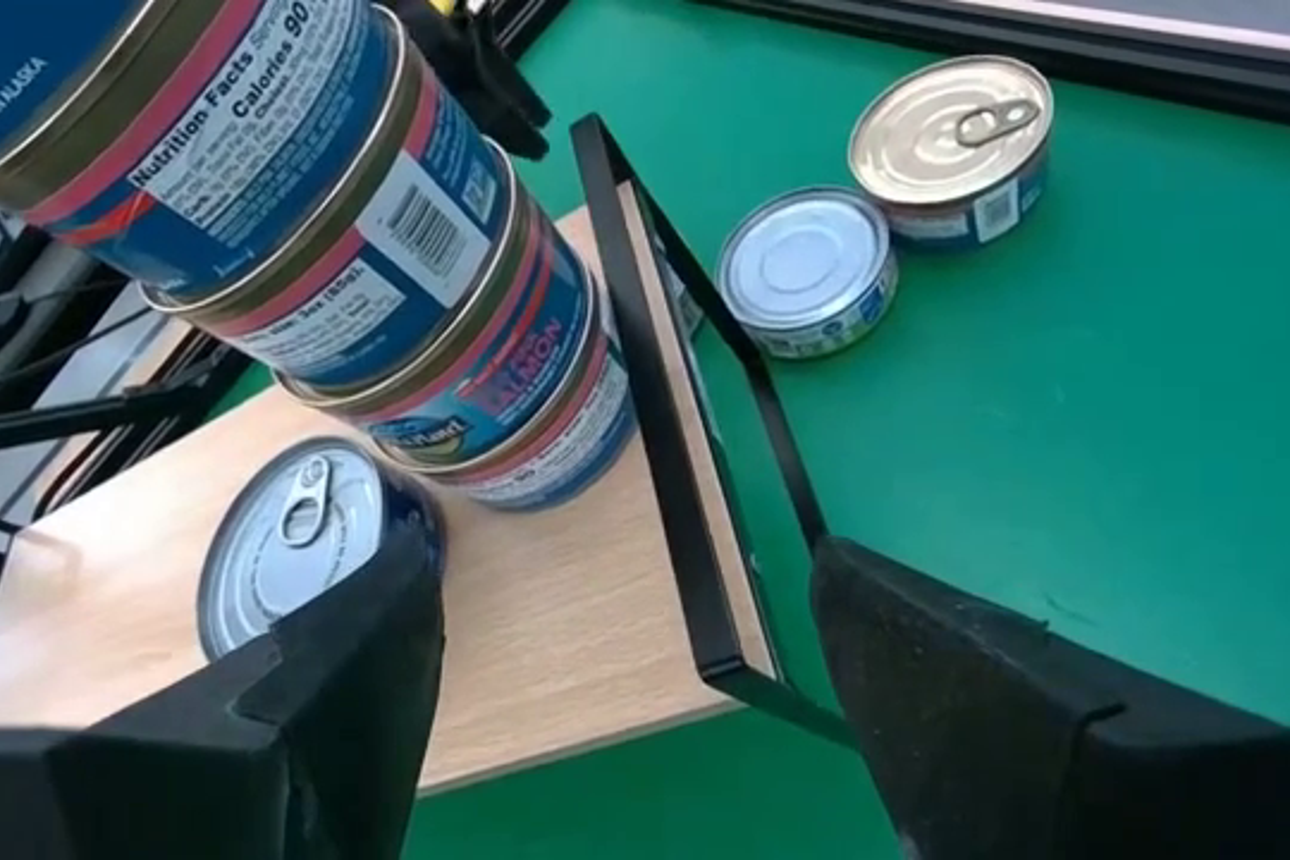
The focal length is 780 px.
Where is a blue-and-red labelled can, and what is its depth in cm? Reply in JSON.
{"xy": [349, 299], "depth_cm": 16.3}
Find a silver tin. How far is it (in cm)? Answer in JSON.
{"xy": [806, 259], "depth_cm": 38.4}
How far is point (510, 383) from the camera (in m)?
0.196
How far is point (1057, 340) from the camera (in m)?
0.336
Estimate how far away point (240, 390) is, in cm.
66.9
